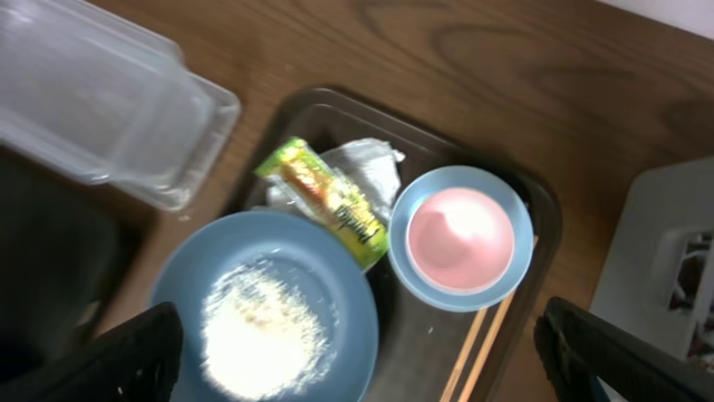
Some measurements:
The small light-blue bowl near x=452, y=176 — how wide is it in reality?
0.118 m.
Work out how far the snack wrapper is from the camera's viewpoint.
0.332 m.
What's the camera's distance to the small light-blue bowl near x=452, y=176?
0.311 m.
